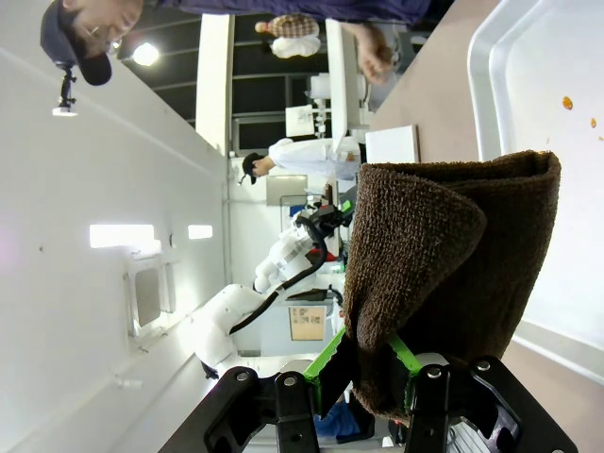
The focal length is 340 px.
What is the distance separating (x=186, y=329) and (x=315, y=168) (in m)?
2.488

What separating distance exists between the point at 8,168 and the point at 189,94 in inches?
157.08

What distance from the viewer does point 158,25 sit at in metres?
4.585

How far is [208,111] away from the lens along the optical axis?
4860 millimetres

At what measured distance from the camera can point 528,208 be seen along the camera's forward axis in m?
0.091

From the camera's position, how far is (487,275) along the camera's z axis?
104mm

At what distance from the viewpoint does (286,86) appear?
5.147m

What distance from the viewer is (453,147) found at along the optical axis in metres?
0.491

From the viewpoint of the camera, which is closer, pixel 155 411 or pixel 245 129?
pixel 155 411

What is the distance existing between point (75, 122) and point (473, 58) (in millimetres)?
2307

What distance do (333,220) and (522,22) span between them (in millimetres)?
835

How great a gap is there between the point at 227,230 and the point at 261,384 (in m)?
5.544

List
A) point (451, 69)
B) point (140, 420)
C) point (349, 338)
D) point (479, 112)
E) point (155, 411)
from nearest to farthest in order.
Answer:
1. point (349, 338)
2. point (479, 112)
3. point (451, 69)
4. point (140, 420)
5. point (155, 411)

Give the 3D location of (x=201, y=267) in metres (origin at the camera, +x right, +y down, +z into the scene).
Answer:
(-1.257, 0.403, 4.416)

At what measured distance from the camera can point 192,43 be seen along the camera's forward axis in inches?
184.76

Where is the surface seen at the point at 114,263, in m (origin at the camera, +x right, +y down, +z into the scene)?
(-1.386, 0.204, 2.372)

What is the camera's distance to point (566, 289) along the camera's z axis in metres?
0.245

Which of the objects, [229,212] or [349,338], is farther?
[229,212]

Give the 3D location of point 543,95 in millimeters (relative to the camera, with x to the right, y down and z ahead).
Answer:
(243, -139, 257)

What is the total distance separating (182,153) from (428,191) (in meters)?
4.105

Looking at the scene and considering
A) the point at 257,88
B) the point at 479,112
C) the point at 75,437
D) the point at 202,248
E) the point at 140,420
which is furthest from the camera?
the point at 257,88

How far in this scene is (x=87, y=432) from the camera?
1.701m

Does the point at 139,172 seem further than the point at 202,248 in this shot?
No
